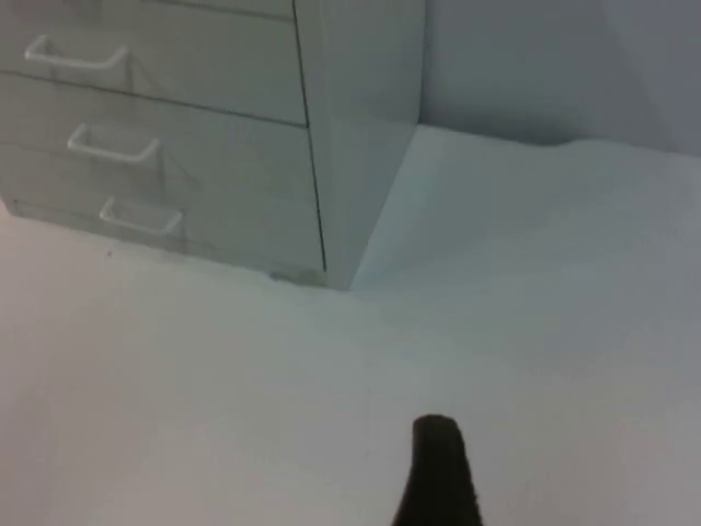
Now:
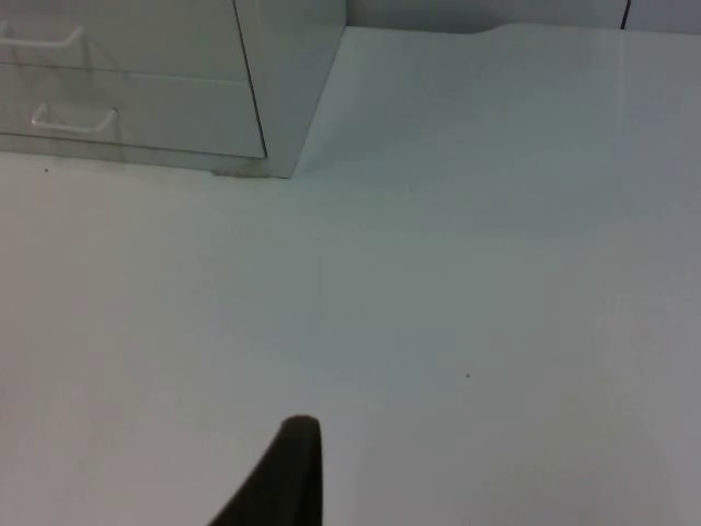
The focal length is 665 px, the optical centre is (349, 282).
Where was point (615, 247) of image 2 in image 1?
[679, 415]
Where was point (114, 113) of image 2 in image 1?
[181, 216]
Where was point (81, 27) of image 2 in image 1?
[158, 140]
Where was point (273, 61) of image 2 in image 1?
[343, 188]
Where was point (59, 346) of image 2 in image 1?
[102, 458]
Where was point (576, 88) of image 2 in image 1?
[652, 219]
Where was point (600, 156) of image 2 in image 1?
[672, 303]
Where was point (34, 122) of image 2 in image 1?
[102, 216]
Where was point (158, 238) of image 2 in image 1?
[210, 344]
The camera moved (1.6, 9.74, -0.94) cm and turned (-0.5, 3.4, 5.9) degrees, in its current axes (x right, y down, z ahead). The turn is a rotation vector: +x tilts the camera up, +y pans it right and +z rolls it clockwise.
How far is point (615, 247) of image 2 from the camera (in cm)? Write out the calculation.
Match in image 1: (679, 415)
Lens distortion: small
Without the rotation = (679, 415) rotated by (0.5, -3.4, -5.9) degrees = (642, 374)
Disparity in y = 374 - 247 = 127 px
Pixels from centre = 374 - 282 = 92 px
Depth = (focal length * move down - pixels from centre * move ahead) / disparity = (665 * 9.74 - 92 * (-0.94)) / 127 = (6477.1 - (-86.48)) / 127 = 6563.58 / 127 = 51.7 cm
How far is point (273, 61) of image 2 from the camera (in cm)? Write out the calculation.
Match in image 1: (343, 188)
Lens distortion: small
Without the rotation = (343, 188) rotated by (0.5, -3.4, -5.9) degrees = (294, 185)
Disparity in y = 185 - 61 = 124 px
Pixels from centre = 185 - 282 = -97 px
Depth = (focal length * move down - pixels from centre * move ahead) / disparity = (665 * 9.74 - (-97) * (-0.94)) / 124 = (6477.1 - 91.18) / 124 = 6385.92 / 124 = 51.5 cm
